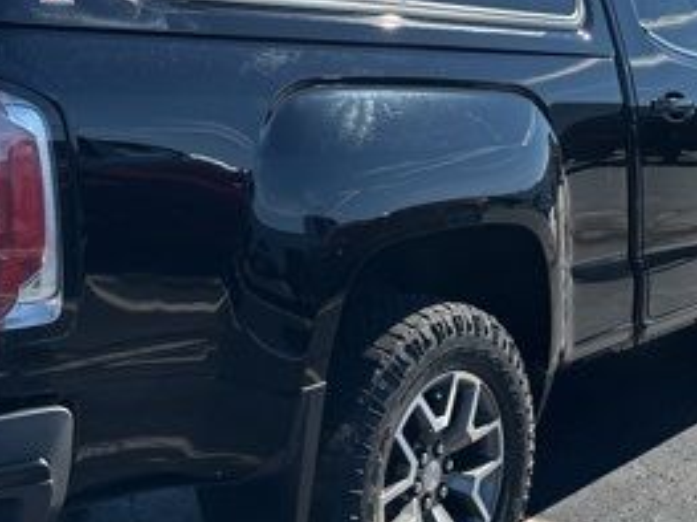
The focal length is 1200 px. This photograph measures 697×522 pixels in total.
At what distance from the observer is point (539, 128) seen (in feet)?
10.9

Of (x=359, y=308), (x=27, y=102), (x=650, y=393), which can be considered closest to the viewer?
(x=27, y=102)

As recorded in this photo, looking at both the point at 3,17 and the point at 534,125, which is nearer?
the point at 3,17

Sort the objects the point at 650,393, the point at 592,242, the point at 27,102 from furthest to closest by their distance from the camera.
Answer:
1. the point at 650,393
2. the point at 592,242
3. the point at 27,102

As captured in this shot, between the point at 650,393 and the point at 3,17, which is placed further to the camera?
the point at 650,393

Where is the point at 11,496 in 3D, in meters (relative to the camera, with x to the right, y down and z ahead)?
(-0.60, 0.42, 2.22)

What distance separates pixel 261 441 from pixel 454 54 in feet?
3.70

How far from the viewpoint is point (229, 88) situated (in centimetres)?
248

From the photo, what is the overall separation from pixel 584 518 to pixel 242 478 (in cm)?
178

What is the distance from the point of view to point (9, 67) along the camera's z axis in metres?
2.16

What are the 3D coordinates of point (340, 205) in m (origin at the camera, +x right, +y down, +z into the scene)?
(-0.02, -0.12, 2.65)

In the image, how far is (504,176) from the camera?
3119mm

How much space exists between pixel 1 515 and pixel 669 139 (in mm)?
2598

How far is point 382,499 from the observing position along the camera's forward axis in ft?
9.55

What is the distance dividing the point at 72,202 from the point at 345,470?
948 mm

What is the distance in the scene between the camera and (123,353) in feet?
7.76

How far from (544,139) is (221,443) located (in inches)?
51.7

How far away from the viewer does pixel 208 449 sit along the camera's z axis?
2.57 m

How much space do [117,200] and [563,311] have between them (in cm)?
162

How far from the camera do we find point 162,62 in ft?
7.82

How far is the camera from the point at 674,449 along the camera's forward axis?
4713 millimetres

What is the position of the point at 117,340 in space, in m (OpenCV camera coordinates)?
(-0.44, 0.15, 2.35)

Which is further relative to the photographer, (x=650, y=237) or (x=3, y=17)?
(x=650, y=237)
